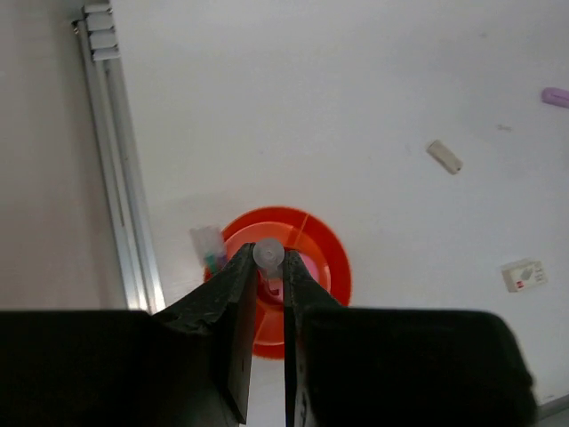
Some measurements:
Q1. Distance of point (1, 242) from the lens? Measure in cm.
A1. 38.7 cm

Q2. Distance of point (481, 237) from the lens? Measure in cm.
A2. 49.7 cm

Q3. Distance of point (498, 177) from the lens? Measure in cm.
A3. 52.3 cm

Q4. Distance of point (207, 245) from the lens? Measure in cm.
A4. 32.0 cm

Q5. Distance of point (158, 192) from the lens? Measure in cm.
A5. 43.5 cm

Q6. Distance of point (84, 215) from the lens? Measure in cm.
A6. 42.7 cm

